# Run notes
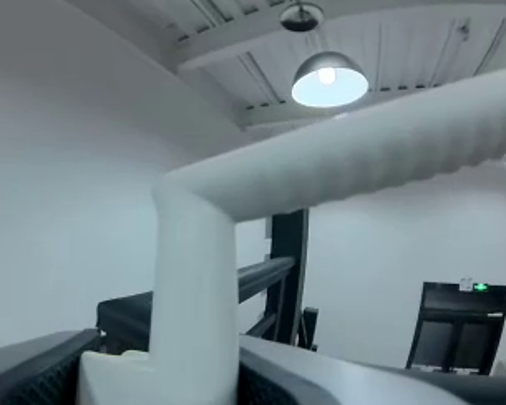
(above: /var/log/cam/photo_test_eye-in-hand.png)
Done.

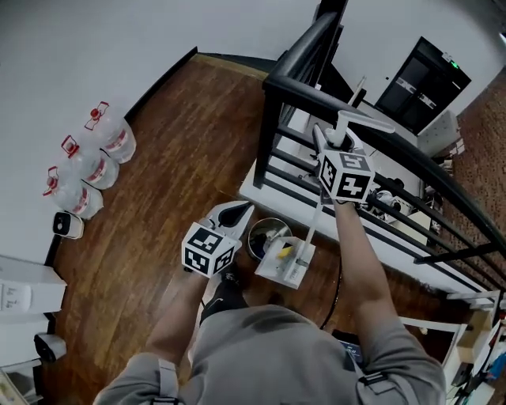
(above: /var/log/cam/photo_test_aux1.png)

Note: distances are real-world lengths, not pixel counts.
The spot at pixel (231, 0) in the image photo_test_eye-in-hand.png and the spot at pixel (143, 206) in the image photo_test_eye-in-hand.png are 2.02 m apart.
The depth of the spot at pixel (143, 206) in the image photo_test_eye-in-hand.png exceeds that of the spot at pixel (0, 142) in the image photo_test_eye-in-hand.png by 1.16 m.
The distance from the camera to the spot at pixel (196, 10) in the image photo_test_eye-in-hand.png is 2.00 m.
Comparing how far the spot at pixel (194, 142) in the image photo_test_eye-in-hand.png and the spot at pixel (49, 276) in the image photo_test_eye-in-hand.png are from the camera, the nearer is the spot at pixel (49, 276) in the image photo_test_eye-in-hand.png.
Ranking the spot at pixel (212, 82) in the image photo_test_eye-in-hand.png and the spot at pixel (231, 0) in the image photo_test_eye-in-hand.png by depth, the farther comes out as the spot at pixel (212, 82) in the image photo_test_eye-in-hand.png.
